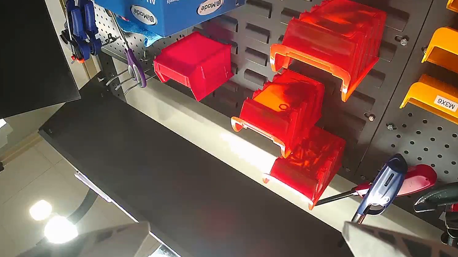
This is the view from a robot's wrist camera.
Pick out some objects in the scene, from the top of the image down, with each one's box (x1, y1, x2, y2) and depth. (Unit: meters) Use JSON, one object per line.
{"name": "red plastic bin", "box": [154, 32, 233, 101], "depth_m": 0.560}
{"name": "red plastic bin", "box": [231, 70, 324, 158], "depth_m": 0.470}
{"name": "red plastic bin", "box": [263, 126, 346, 210], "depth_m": 0.524}

